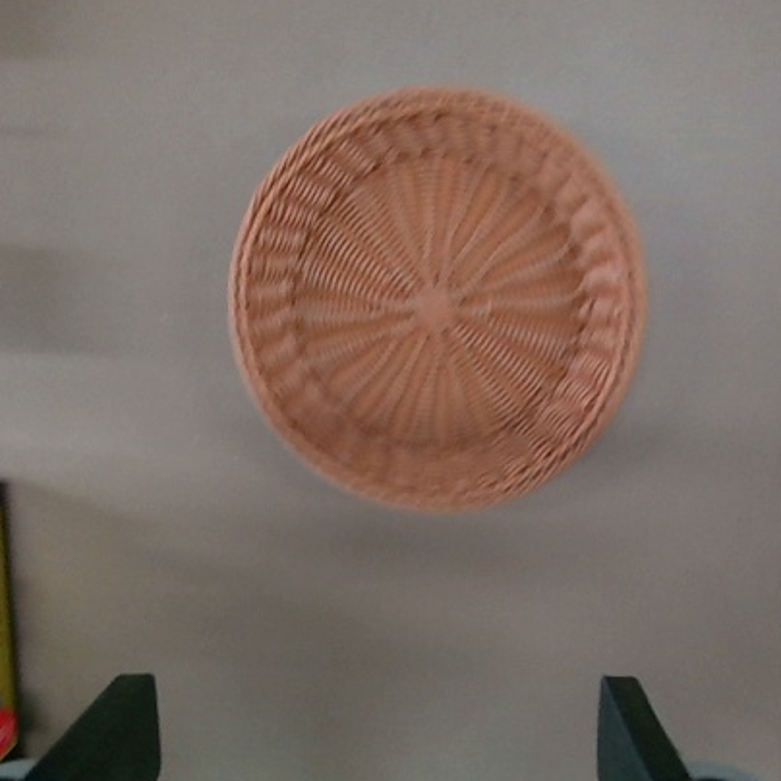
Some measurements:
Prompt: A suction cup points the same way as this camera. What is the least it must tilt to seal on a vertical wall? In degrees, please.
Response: ~78°

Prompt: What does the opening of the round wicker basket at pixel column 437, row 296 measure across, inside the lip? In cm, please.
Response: ~28 cm

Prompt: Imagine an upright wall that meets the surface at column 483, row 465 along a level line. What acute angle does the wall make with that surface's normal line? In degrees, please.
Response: ~50°

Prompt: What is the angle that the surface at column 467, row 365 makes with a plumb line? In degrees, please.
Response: ~89°

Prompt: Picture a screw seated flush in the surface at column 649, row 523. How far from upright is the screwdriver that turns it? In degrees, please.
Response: ~0°

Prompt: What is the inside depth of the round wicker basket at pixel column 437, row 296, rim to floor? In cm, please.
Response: ~4 cm

